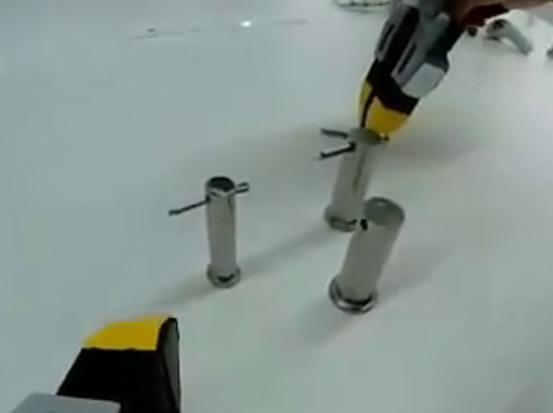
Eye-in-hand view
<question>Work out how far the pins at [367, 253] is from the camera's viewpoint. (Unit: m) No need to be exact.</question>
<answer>About 0.17 m.</answer>
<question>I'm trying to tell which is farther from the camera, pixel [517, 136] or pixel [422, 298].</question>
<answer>Pixel [517, 136].</answer>
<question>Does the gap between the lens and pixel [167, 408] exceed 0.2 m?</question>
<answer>No.</answer>
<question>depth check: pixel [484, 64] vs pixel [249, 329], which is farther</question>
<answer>Pixel [484, 64].</answer>
